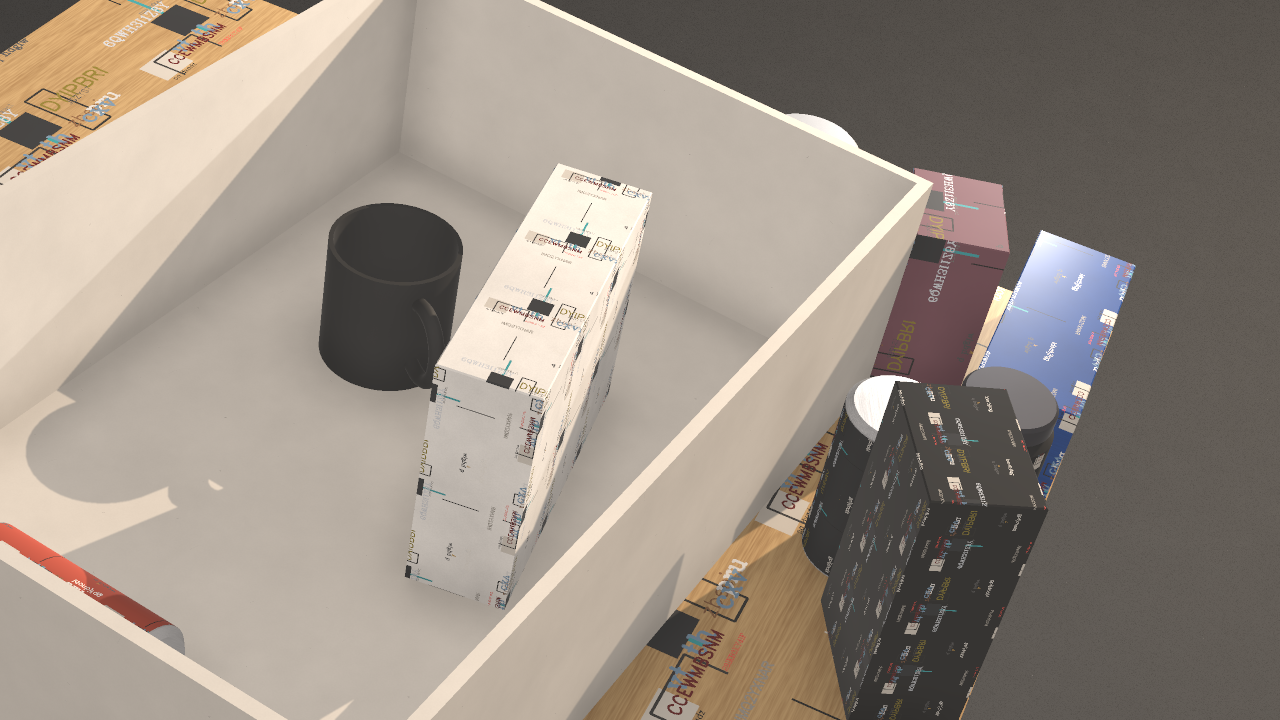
> Is the mug near x=383, y=314 further back in the scene than the box near x=930, y=552?
yep
> what depth is the spot at pixel x=1126, y=428 at
Answer in feet.
8.7 ft
> how far is it the box near x=930, y=552 to the mug near x=383, y=314
Answer in feet.
1.3 ft
> How far does the spot at pixel x=486, y=139 lie from the point of view of this shot (feet)?
4.7 ft
> Please identify which of the spot at pixel x=669, y=275 and the spot at pixel x=591, y=311 is nearest the camera.
the spot at pixel x=591, y=311
